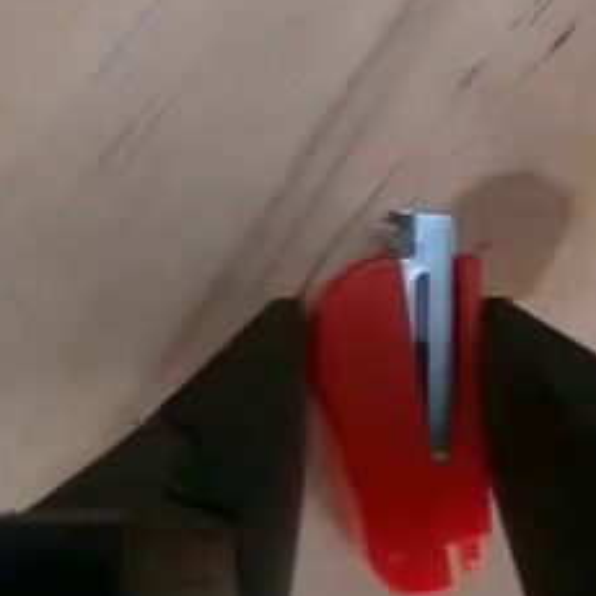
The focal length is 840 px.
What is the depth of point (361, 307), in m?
0.10
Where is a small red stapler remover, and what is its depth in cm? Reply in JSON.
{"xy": [397, 405], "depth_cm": 9.9}
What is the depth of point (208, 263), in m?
0.12
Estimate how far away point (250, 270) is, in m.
0.12
